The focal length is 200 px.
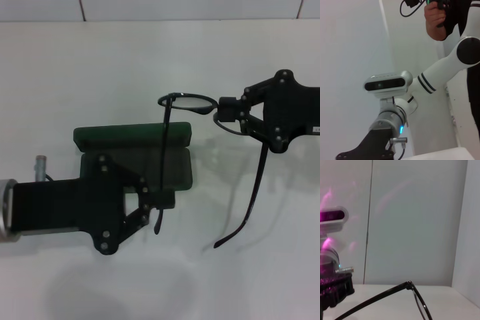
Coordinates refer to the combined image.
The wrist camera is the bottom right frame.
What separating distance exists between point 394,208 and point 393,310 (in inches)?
14.53

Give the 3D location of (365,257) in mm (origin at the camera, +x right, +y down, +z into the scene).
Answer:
(-136, 67, 782)

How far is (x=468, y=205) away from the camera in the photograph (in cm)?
79.0

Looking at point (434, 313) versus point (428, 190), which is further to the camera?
point (428, 190)

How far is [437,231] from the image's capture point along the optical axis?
839mm

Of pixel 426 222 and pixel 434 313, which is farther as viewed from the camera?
pixel 426 222

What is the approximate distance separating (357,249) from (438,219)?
34.6 centimetres

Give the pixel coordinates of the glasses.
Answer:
(383,295)

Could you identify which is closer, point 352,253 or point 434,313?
point 434,313

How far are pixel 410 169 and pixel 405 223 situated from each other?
0.670ft

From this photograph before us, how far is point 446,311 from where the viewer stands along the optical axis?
0.66 meters

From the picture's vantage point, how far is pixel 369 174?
0.72m

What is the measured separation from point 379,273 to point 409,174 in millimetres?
400

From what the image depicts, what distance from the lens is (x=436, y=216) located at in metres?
0.82

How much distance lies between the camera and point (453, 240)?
864 millimetres

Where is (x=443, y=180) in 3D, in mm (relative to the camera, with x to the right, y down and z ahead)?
(170, -231, 799)

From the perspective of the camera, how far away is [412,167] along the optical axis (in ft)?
2.48

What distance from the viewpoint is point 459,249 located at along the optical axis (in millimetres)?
841
